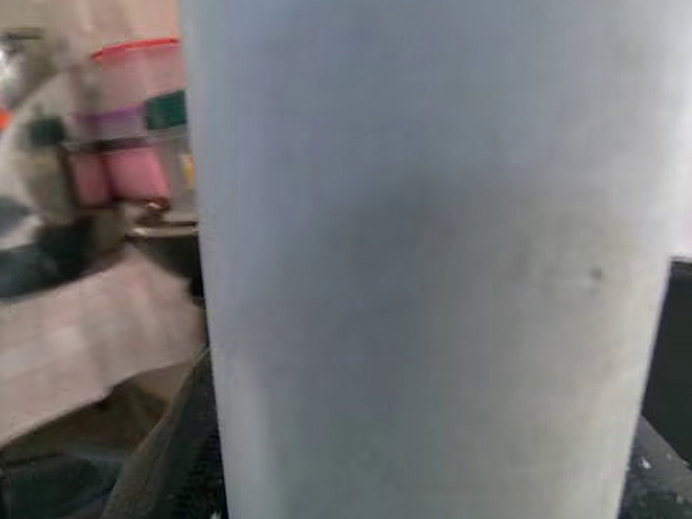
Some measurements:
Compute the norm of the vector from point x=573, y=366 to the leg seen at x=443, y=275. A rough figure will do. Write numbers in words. Seventeen millimetres.
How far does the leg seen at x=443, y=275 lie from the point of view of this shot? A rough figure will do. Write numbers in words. Fifty-four millimetres.
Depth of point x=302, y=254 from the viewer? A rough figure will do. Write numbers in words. Fifty-six millimetres.
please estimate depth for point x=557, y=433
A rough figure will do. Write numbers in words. Fifty-eight millimetres.
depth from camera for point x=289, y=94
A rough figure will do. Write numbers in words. Fifty-two millimetres.
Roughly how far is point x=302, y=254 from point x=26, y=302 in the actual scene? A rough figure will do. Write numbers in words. Eight hundred two millimetres.
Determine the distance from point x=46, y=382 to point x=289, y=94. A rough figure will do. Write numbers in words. Eight hundred thirty-four millimetres.
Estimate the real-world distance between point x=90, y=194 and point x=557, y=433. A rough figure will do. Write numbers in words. Eight hundred sixty-nine millimetres.
